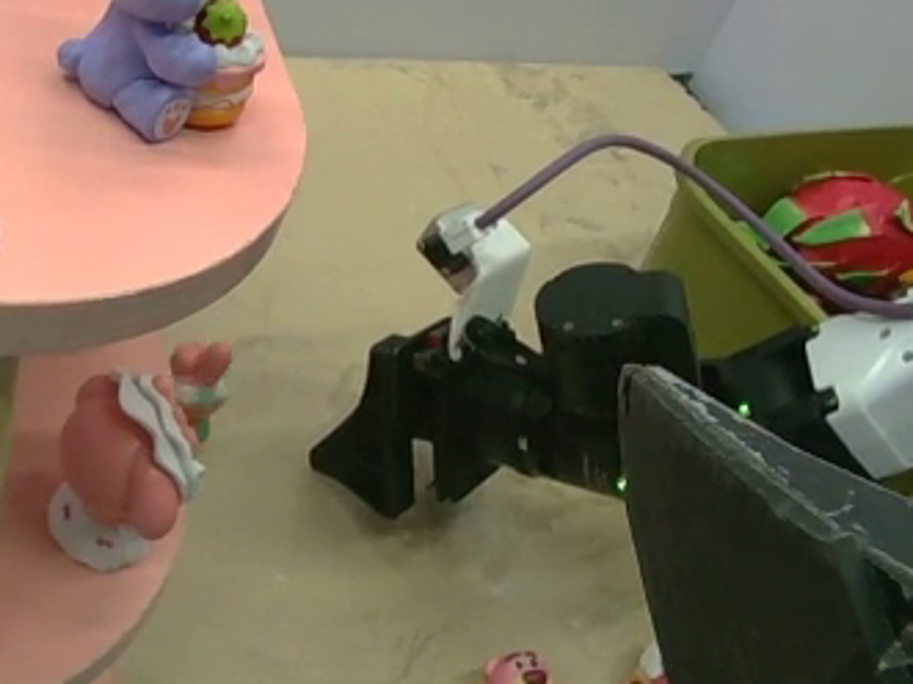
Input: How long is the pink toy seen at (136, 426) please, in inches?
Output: About 2.7 inches
